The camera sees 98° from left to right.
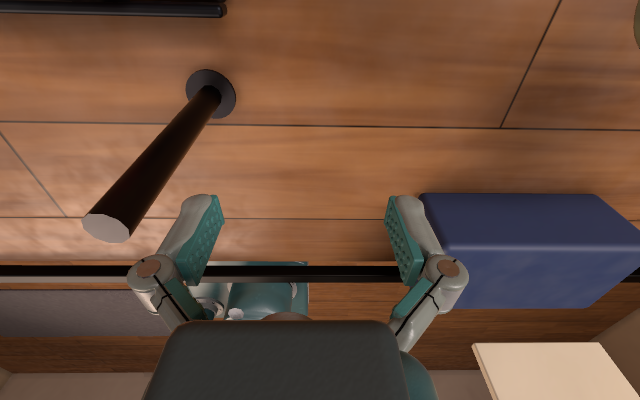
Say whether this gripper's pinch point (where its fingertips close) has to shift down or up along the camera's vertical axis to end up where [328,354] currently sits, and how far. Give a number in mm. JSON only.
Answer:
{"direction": "down", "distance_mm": 16}

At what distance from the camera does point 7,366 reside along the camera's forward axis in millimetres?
3122

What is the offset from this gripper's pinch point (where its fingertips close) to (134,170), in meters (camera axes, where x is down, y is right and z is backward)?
(-0.019, -0.091, -0.026)

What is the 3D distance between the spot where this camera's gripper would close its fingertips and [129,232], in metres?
0.083

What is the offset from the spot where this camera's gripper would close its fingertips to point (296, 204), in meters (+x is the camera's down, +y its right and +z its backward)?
(0.002, -0.023, -0.226)

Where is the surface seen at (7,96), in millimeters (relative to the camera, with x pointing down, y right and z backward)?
(-95, -287, -255)

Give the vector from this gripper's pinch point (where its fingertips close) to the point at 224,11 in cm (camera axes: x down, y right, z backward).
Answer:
(-13.8, -6.1, -7.8)

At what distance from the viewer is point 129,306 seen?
2291 mm

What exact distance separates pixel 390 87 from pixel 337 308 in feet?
7.789

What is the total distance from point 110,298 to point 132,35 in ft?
8.719

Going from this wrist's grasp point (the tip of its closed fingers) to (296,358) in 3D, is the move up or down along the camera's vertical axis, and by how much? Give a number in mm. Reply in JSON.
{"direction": "down", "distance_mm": 17}

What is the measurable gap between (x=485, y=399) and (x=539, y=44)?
415.8 centimetres

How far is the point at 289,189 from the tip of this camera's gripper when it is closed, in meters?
0.213

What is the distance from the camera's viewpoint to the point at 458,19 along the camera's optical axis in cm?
22.1

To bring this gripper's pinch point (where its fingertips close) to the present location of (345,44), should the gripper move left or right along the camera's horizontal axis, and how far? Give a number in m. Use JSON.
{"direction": "right", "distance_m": 0.028}

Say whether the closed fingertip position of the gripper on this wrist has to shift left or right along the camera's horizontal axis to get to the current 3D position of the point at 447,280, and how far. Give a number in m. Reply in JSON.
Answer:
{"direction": "right", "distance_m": 0.045}

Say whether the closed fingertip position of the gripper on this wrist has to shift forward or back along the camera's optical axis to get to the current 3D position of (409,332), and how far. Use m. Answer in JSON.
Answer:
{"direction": "back", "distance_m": 0.046}

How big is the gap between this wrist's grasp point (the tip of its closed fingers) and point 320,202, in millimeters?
225

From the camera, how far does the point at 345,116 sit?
0.272 m

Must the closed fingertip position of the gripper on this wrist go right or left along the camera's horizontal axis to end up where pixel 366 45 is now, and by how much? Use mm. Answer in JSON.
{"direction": "right", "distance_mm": 46}
